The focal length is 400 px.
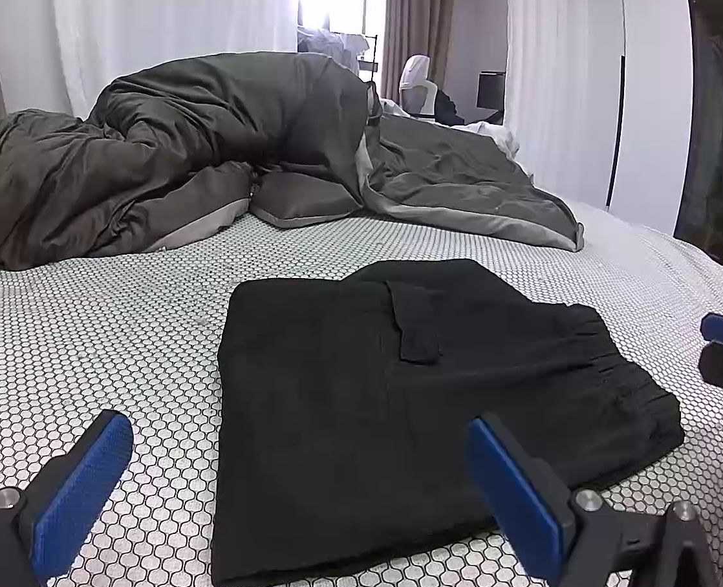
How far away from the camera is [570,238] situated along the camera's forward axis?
819mm

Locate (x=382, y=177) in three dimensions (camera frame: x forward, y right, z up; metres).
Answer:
(0.888, 0.053, 0.266)

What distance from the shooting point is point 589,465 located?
0.235 metres

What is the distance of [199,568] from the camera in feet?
0.533

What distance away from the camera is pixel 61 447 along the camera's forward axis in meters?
0.218

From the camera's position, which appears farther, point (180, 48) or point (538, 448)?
point (180, 48)

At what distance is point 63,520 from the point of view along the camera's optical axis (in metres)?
0.055

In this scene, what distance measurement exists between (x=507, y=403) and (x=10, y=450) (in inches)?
15.24

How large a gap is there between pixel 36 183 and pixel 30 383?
453 millimetres

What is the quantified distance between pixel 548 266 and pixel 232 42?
5.801 ft

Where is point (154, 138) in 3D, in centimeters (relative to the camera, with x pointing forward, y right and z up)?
(66.1, -39.7, 31.3)

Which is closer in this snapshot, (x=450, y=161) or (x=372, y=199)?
(x=372, y=199)

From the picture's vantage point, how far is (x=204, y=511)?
0.651 feet

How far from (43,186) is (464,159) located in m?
1.095

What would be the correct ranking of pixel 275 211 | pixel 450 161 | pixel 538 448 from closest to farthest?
1. pixel 538 448
2. pixel 275 211
3. pixel 450 161

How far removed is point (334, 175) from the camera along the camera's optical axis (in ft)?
2.711

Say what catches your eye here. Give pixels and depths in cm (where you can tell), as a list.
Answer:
- folded pants [412,403]
- bed [5,358]: 28.7 cm

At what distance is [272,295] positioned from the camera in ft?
1.181
